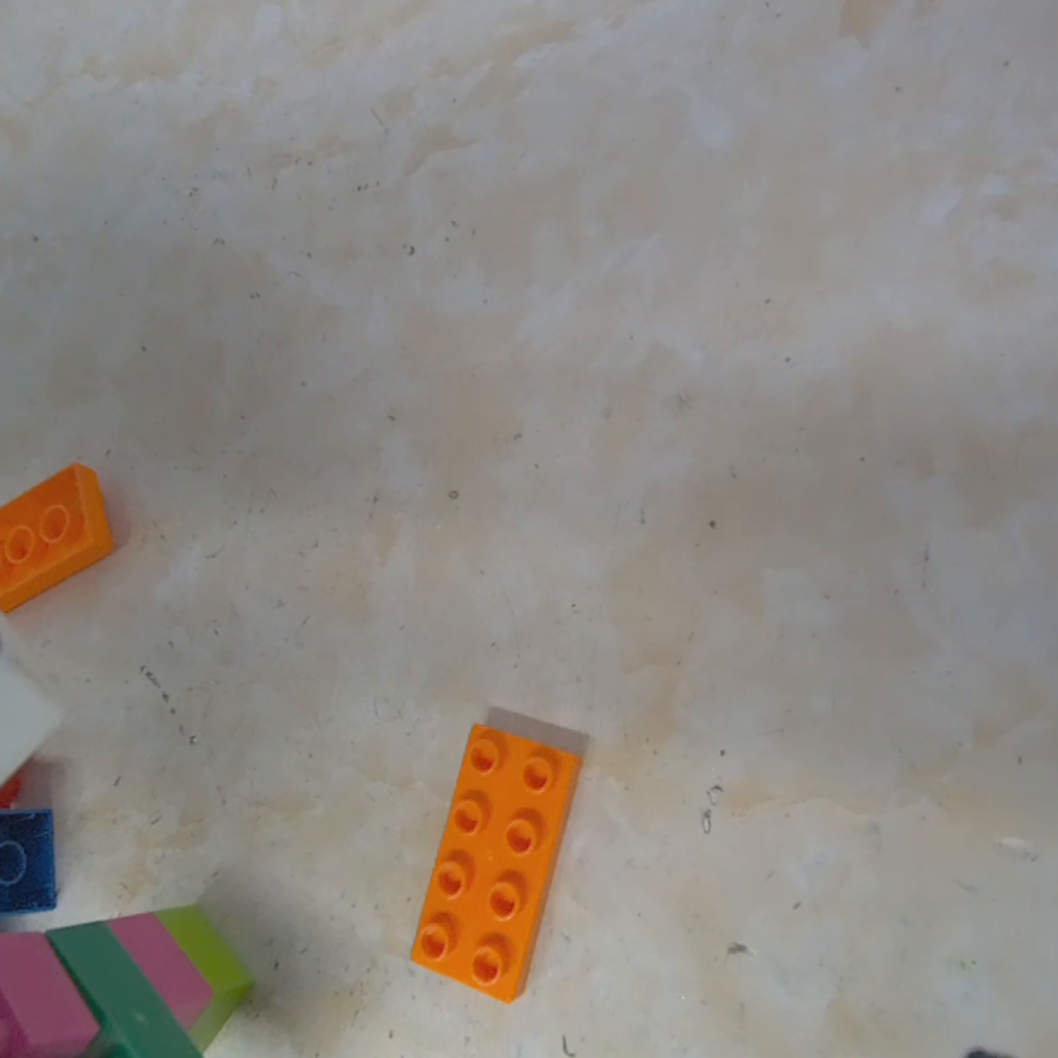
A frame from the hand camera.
Tallying items from right to left across the image, does the green long brick located at <227, 979> get tallied before the studs-up orange long brick located at <488, 886>?
No.

Facing the camera, which way do I nudge the studs-up orange long brick located at <488, 886> so it gets nearer the green long brick located at <227, 979>, my left or right?
Right.

